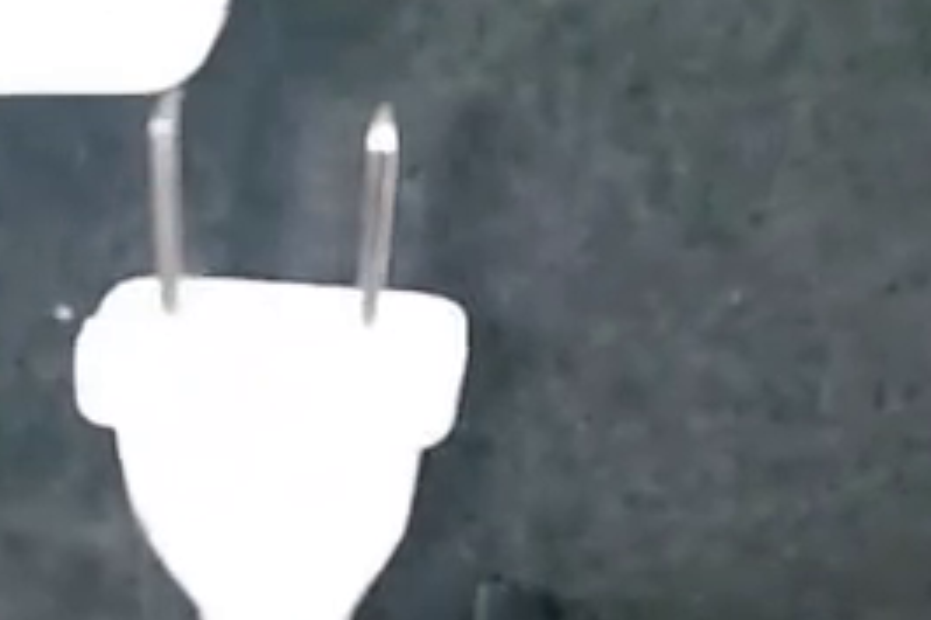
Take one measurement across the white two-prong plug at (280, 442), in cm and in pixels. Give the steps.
Physical span ≈ 2.3 cm
Edge pixels: (78, 375), (413, 487)
Apparent span = √((413 - 78)² + (487 - 375)²) = 353 px
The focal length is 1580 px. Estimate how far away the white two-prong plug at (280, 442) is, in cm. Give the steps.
Depth = focal length · physical span / apparent span = 1580 · 2.3 / 353 = 10.3 cm
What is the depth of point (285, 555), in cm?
10.6
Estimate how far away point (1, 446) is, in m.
0.11
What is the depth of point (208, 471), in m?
0.10
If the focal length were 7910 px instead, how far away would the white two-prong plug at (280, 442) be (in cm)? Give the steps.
Depth = focal length · physical span / apparent span = 7910 · 2.3 / 353 = 51.5 cm
